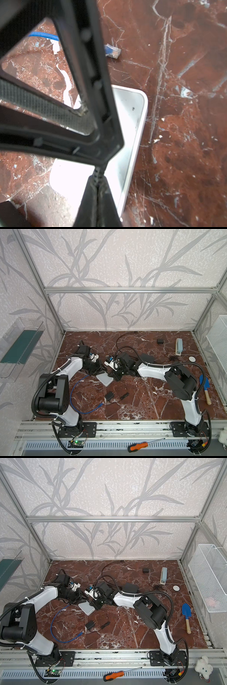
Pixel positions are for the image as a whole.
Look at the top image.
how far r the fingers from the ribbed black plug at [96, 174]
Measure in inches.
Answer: 0.4
